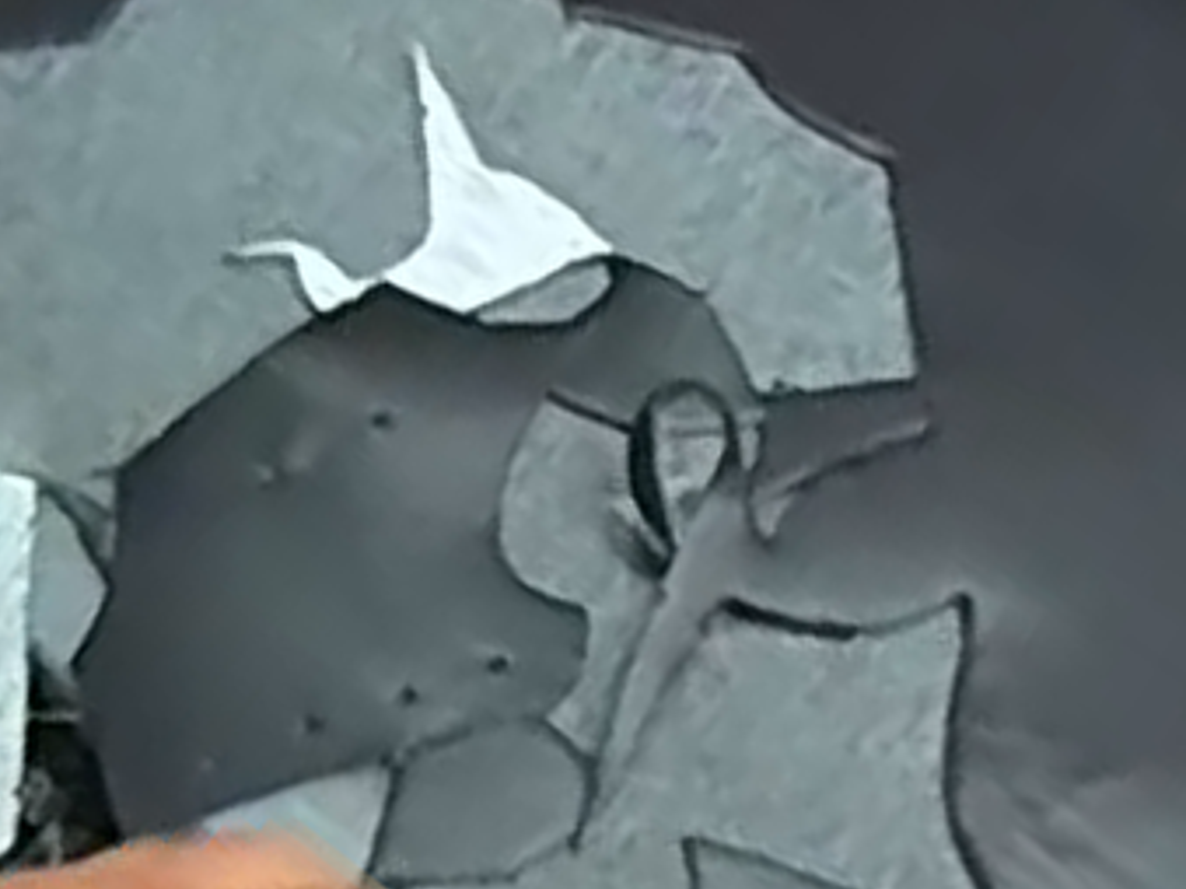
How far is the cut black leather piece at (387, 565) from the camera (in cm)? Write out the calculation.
Edges: (87, 634), (751, 420)
True size ≈ 14.9 cm
Size in pixels = √((751 − 87)² + (634 − 420)²) = 698 px
Focal length ≈ 2440 px
Depth = focal length × true size ÷ size in pixels = 2440 × 14.9 ÷ 698 = 52.1 cm
